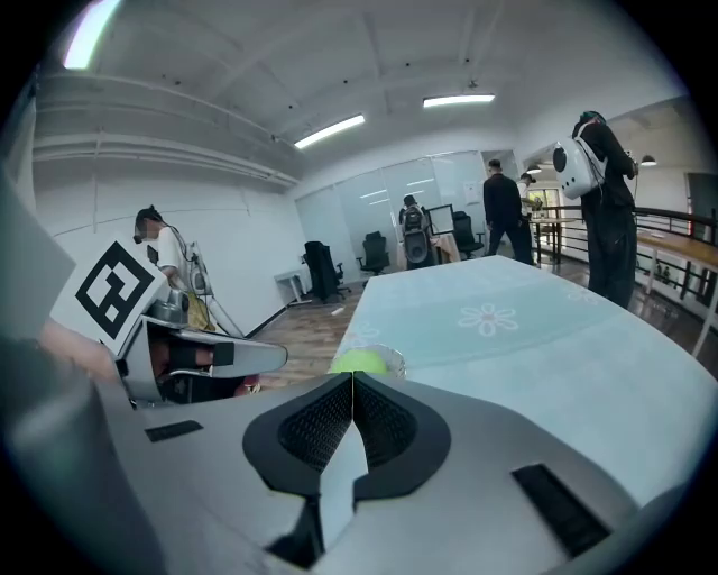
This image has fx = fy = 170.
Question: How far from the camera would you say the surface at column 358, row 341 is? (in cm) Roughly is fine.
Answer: About 44 cm from the camera.

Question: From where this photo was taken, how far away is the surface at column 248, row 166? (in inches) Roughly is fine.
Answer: Looks like 87 in.

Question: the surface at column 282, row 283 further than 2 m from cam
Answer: Yes

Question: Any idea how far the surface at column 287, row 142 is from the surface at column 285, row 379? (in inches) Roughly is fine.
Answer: Straight line: 131 in.

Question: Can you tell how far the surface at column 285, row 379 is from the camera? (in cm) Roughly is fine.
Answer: Approximately 136 cm.

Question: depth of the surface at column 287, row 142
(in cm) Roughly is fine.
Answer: 217 cm from the camera.

